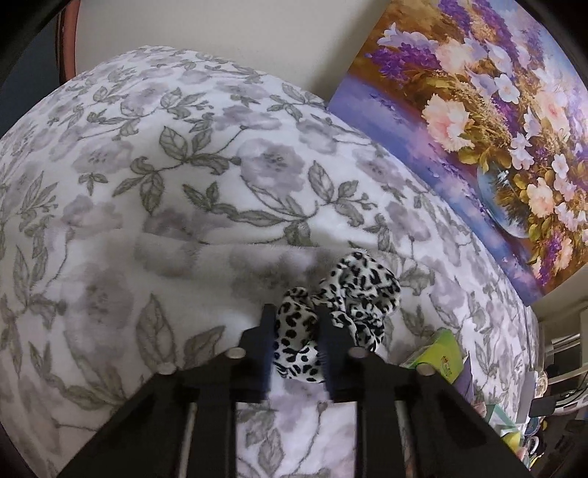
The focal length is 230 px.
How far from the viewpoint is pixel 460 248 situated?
0.249 meters

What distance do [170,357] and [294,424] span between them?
0.286 feet

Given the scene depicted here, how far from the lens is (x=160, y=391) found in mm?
53

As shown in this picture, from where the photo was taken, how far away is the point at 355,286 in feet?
0.431

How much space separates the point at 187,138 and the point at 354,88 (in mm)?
225

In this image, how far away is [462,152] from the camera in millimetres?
225

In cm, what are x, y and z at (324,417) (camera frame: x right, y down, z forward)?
(2.1, 11.0, 12.0)

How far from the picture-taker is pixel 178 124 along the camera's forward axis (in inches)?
7.22

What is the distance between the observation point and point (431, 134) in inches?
9.22

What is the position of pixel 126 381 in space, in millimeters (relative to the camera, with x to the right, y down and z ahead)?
(-100, 77, 91)

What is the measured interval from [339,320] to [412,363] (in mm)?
86

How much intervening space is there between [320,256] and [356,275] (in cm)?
3.6

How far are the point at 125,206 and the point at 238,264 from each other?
102mm

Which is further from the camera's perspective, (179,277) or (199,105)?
(199,105)

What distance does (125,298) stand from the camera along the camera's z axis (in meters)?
0.111

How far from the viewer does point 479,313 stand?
201mm

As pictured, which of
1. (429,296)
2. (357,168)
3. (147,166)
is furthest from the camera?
(357,168)

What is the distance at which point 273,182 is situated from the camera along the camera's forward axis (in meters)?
0.187

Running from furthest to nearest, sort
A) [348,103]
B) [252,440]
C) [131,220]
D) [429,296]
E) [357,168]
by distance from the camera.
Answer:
[348,103]
[357,168]
[429,296]
[131,220]
[252,440]

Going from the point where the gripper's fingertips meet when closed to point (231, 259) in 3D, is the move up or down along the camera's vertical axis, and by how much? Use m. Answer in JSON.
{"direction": "up", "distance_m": 0.031}

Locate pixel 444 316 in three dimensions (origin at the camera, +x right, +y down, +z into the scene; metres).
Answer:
(0.155, 0.065, 0.187)

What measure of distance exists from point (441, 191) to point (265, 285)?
0.299 metres

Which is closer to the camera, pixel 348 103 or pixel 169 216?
pixel 169 216

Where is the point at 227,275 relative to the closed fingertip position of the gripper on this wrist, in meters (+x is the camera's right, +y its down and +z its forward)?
(-0.042, -0.020, 0.008)

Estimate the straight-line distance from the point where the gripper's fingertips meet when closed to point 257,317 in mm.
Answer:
24

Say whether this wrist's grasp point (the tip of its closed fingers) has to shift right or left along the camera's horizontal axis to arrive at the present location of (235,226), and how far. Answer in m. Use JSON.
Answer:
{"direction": "left", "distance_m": 0.042}

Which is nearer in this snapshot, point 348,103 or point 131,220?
point 131,220
